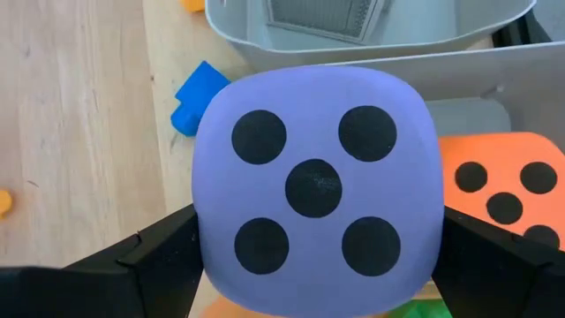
Prompt: Looking at the wrist camera feed, what's the up/down separation between the purple die and the gripper's pointing line? Measure in centimetres. Number only. Use signs: + is down.
Response: -2.0

